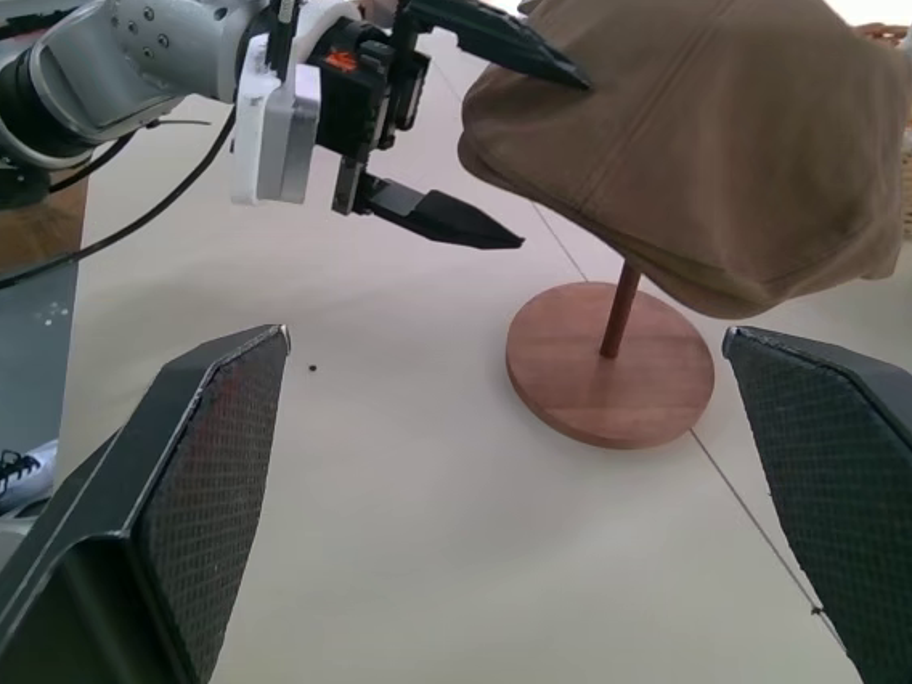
quick check: the hat stand at (612, 371) or the cap at (715, 121) closer to cam?
the cap
For a 5.6 centimetres opening, is the hat stand at (612, 371) narrow enough? (yes/no)
no
what's the real distance the cap at (715, 121) to the hat stand at (612, 371)
Write numbers in words.
twenty centimetres
